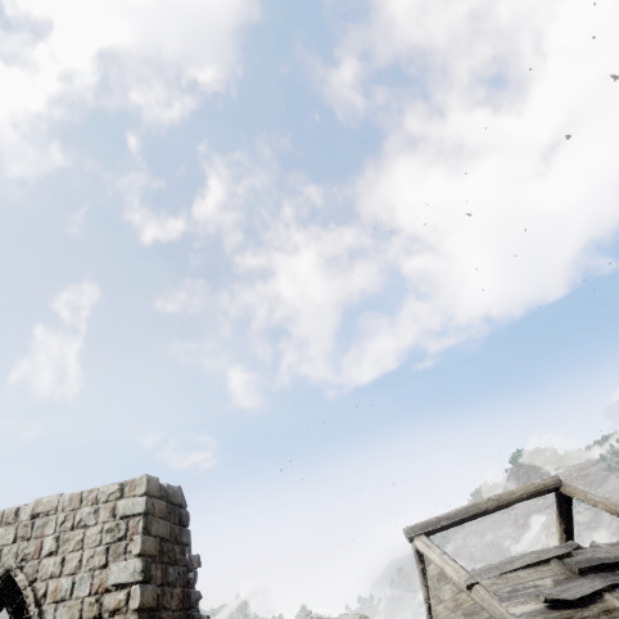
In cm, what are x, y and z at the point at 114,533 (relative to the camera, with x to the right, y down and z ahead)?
(-403, 468, 800)

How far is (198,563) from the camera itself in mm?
12709

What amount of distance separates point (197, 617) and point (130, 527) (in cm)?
290

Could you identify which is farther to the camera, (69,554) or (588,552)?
(588,552)

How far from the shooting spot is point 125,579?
7.43 m

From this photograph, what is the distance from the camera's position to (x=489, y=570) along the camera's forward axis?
31.8 ft

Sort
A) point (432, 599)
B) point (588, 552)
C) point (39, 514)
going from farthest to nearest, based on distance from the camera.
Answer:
point (432, 599), point (588, 552), point (39, 514)

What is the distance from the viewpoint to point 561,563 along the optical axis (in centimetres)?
950

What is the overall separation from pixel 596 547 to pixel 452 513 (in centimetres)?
370

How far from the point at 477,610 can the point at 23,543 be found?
33.4 ft

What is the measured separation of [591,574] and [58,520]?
1124 cm

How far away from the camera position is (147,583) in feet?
24.9

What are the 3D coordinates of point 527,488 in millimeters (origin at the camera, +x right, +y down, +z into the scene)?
(6607, 5654, 13089)

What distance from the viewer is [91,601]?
736 centimetres

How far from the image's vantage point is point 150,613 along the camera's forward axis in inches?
294

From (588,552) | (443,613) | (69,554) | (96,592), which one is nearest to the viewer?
(96,592)

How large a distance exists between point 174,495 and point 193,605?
2406mm

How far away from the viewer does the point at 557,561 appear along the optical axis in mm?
9569

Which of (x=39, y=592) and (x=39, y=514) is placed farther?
(x=39, y=514)

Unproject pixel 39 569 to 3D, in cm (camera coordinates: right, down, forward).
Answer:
(-558, 542, 786)

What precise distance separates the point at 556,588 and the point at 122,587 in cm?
845

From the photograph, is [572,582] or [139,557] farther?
[572,582]

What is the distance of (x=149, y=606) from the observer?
739 centimetres
